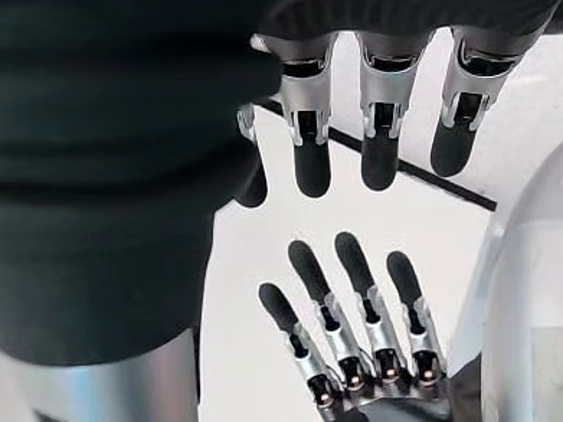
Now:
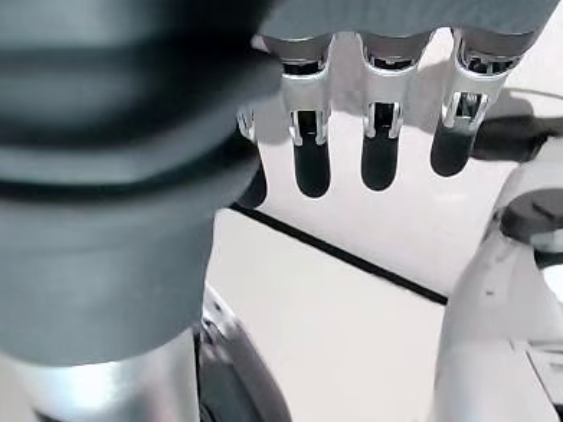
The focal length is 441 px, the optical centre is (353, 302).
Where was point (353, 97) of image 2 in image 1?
out of view
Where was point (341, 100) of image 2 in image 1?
out of view
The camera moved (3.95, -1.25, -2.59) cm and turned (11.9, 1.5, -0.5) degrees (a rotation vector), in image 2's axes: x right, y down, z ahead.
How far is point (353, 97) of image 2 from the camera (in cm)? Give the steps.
Same point in image 1: out of view, so can't triangulate
Depth ≈ 79.5 cm
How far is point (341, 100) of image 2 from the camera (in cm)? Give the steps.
Same point in image 1: out of view, so can't triangulate
Depth ≈ 80.4 cm
